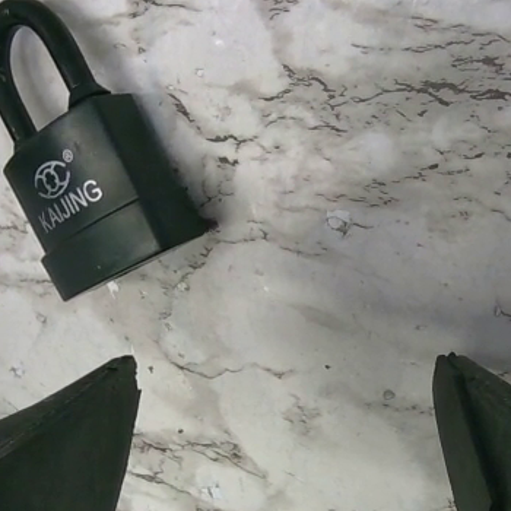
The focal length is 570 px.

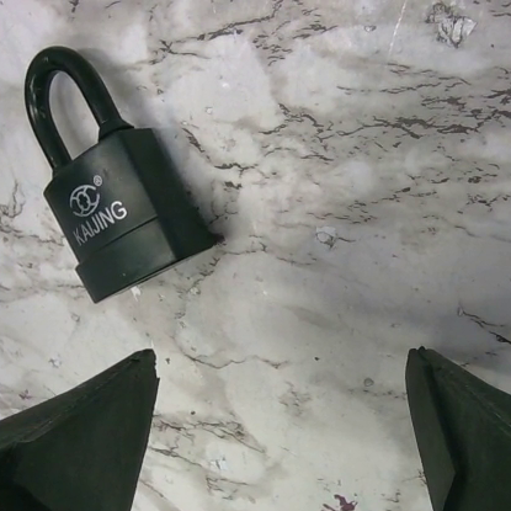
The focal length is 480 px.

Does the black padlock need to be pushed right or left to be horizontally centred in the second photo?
Right.

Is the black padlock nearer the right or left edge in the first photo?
Left.

